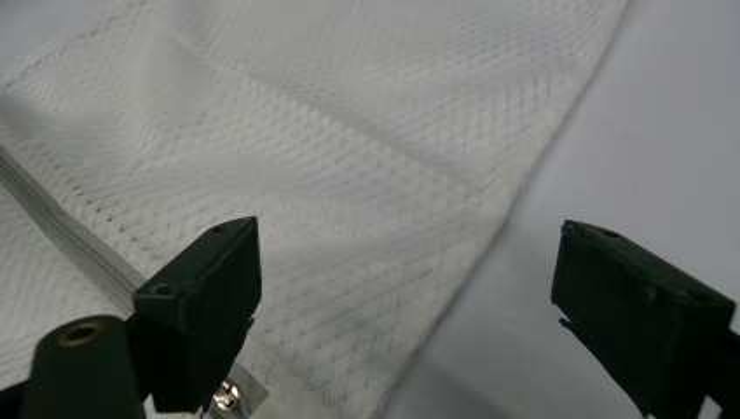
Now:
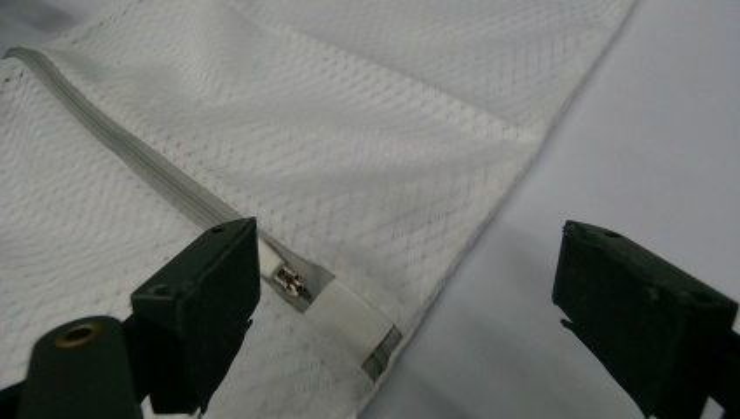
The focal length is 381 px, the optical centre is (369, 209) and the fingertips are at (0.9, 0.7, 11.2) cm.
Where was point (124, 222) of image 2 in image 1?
[48, 313]
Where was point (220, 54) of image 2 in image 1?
[164, 103]
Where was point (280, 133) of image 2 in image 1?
[221, 203]
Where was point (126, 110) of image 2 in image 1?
[56, 174]
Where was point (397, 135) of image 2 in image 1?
[348, 204]
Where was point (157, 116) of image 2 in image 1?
[90, 181]
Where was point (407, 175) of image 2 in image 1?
[357, 255]
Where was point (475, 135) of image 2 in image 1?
[434, 203]
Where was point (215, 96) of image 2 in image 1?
[156, 155]
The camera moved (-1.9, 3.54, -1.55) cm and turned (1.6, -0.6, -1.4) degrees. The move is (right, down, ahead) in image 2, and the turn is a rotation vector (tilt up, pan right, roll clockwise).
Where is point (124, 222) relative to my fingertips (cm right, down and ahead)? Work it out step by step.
Match in image 1: (48, 313)
Lens distortion: small
With the camera's turn undone = (48, 313) rotated by (-1.6, 0.6, 1.4) degrees = (50, 316)
Shift in y = 316 - 222 = 94 px
Pixels from centre = 316 - 209 = 107 px
Depth = (focal length * move down - pixels from centre * move ahead) / shift = (381 * 3.54 - 107 * (-1.55)) / 94 = (1348.74 - (-165.85)) / 94 = 1514.59 / 94 = 16.1 cm
Right of the camera = (x - centre x) * depth / focal length = (124 - 369) * 16.1 / 381 = -10.4 cm
Down from the camera = (y - centre y) * depth / focal length = (222 - 209) * 16.1 / 381 = 0.5 cm
From the fingertips = (right, down, depth) - fingertips = (-10.4, 0.5, 16.1) - (0.9, 0.7, 11.2) = (-11.3, -0.2, 4.9) cm
Is that point where the fingertips would close? no
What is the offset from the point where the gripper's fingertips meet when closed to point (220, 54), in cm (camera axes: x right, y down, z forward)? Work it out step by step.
Match in image 1: (164, 103)
Lens distortion: small
With the camera's turn undone = (164, 103) rotated by (-1.6, 0.6, 1.4) degrees = (173, 110)
Shift in y = 110 - 54 = 56 px
Pixels from centre = 110 - 209 = -99 px
Depth = (focal length * move down - pixels from centre * move ahead) / shift = (381 * 3.54 - (-99) * (-1.55)) / 56 = (1348.74 - 153.45) / 56 = 1195.29 / 56 = 21.3 cm
Right of the camera = (x - centre x) * depth / focal length = (220 - 369) * 21.3 / 381 = -8.3 cm
Down from the camera = (y - centre y) * depth / focal length = (54 - 209) * 21.3 / 381 = -8.7 cm
From the fingertips = (right, down, depth) - fingertips = (-8.3, -8.7, 21.3) - (0.9, 0.7, 11.2) = (-9.2, -9.4, 10.1) cm
Is that point where the fingertips would close? no
